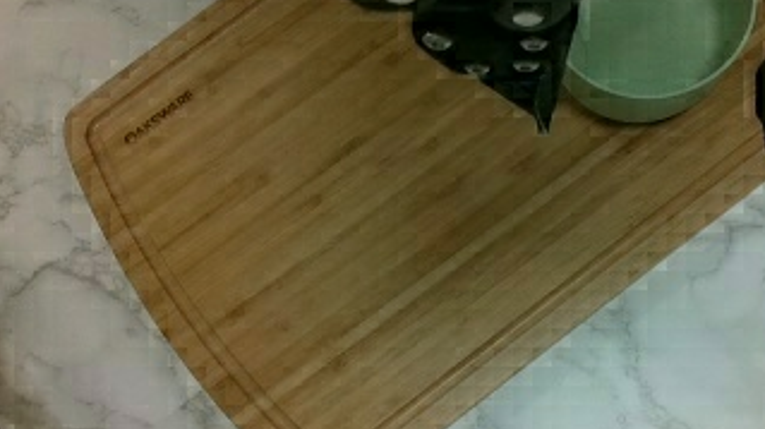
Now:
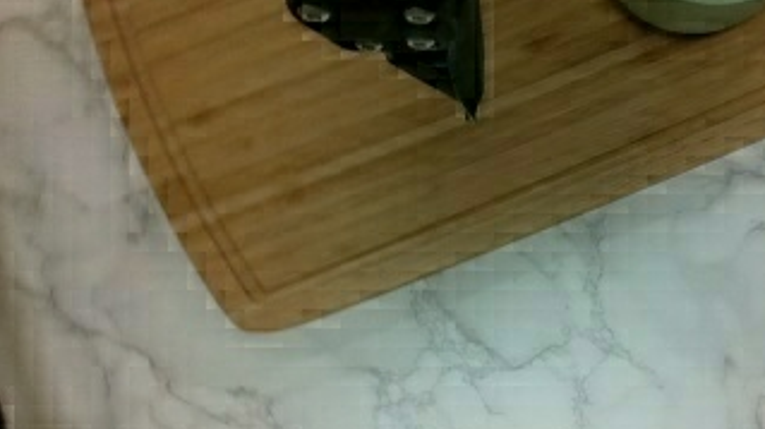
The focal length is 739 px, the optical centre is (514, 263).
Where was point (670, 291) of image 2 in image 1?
[707, 355]
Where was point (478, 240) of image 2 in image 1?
[517, 357]
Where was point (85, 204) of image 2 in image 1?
[147, 422]
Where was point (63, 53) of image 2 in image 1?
[95, 288]
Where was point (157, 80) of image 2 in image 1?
[187, 291]
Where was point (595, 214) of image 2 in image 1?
[618, 302]
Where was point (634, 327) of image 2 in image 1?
[684, 398]
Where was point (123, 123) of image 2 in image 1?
[165, 337]
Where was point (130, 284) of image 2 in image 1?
out of view
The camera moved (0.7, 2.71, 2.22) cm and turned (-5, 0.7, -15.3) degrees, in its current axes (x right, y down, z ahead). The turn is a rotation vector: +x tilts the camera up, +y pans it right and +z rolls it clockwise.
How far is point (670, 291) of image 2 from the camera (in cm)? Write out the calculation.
In image 1: (707, 355)
Lens distortion: small
Corrected for the turn = (707, 355) rotated by (5, -0.7, 15.3) degrees = (673, 336)
Disparity in y = 336 - 291 = 45 px
Pixels from centre = 336 - 263 = 73 px
Depth = (focal length * move down - pixels from centre * move ahead) / disparity = (739 * 2.71 - 73 * 2.22) / 45 = (2002.69 - 162.06) / 45 = 1840.63 / 45 = 40.9 cm
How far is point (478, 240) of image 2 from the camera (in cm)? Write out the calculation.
In image 1: (517, 357)
Lens distortion: small
Corrected for the turn = (517, 357) rotated by (5, -0.7, 15.3) degrees = (492, 289)
Disparity in y = 289 - 240 = 49 px
Pixels from centre = 289 - 263 = 26 px
Depth = (focal length * move down - pixels from centre * move ahead) / disparity = (739 * 2.71 - 26 * 2.22) / 49 = (2002.69 - 57.72) / 49 = 1944.97 / 49 = 39.7 cm
